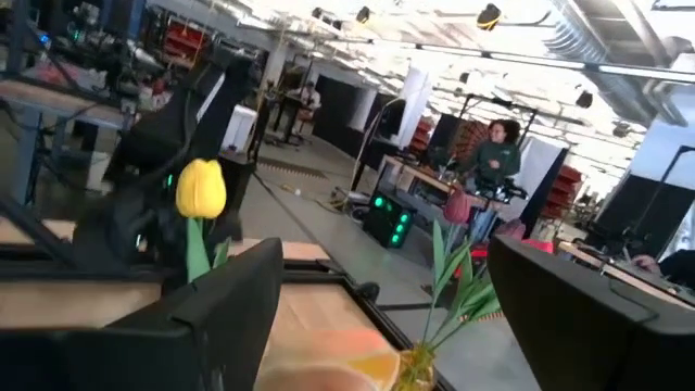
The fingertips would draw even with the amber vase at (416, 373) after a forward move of 0.262 meters.
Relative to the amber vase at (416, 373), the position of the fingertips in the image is higher.
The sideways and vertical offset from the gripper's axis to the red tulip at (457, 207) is 0.140 meters right and 0.131 meters down.
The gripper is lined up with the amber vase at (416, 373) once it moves 0.084 meters right and 0.341 meters down.
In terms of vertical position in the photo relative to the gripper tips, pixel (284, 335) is further down.
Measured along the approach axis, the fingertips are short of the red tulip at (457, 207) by 0.343 meters.
